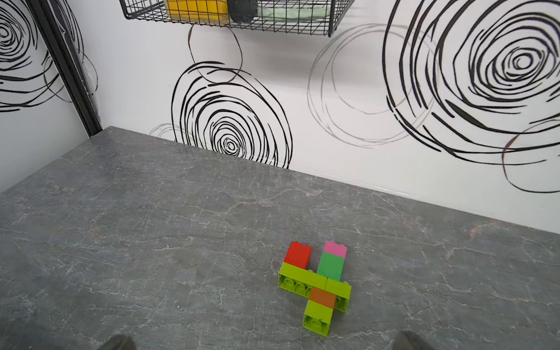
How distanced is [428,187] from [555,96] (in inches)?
7.76

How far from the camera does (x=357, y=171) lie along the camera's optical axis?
21.93 inches

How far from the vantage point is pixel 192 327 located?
34.4 centimetres

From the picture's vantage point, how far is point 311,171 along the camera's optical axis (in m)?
0.597

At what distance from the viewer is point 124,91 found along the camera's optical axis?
69.1 centimetres

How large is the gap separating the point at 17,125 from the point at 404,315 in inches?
33.53

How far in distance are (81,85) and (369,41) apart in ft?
2.356

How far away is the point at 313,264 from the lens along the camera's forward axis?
421 mm

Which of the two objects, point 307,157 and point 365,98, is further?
point 307,157

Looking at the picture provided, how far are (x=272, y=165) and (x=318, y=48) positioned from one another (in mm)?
246

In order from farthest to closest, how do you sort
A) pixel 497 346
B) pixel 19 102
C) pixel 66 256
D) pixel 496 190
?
pixel 19 102 → pixel 496 190 → pixel 66 256 → pixel 497 346

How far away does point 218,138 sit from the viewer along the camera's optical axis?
2.128ft

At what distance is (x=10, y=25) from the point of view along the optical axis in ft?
1.861

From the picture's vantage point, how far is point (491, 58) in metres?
0.398

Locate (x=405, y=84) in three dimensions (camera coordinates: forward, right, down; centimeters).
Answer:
(45.3, 19.5, -13.1)

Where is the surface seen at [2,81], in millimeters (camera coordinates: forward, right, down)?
(568, -601, -187)

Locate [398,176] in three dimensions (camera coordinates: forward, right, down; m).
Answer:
(0.529, 0.220, 0.004)

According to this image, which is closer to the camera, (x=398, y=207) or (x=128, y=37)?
(x=398, y=207)

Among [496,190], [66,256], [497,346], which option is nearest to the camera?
[497,346]

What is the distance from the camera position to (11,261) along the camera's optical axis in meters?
0.412

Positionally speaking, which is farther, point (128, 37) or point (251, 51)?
point (128, 37)

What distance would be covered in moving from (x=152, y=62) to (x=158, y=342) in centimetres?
54.0

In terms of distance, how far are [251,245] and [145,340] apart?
19.1 cm
